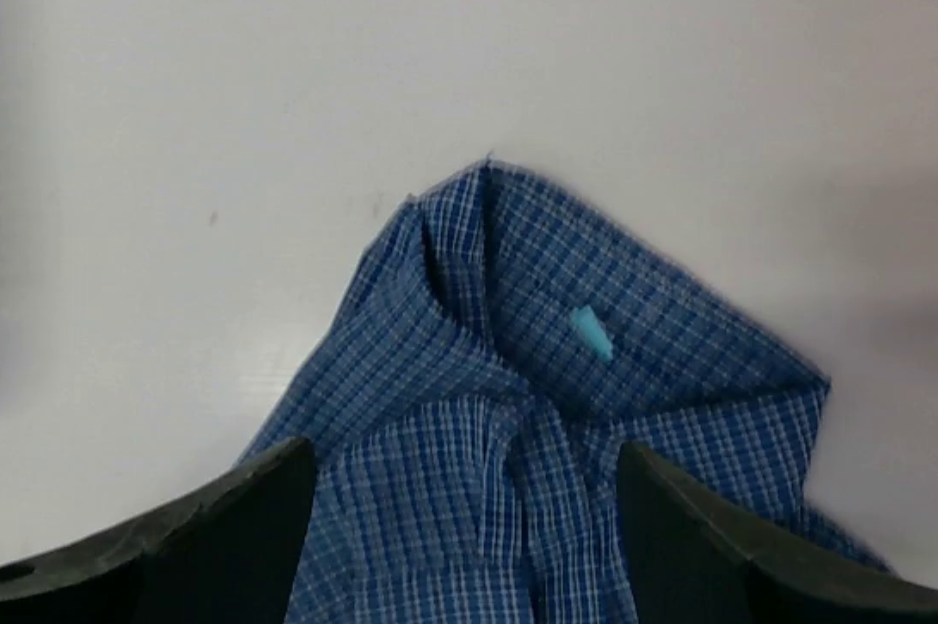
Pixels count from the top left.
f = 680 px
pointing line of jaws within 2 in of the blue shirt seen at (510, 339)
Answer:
No.
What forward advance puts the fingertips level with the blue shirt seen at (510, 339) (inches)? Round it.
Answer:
4 in.
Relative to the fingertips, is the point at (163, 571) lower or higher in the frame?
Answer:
Lower.
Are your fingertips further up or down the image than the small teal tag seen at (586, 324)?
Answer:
Down.
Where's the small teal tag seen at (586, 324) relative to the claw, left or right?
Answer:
Right.
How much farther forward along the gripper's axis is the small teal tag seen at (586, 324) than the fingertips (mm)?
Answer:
106 mm.
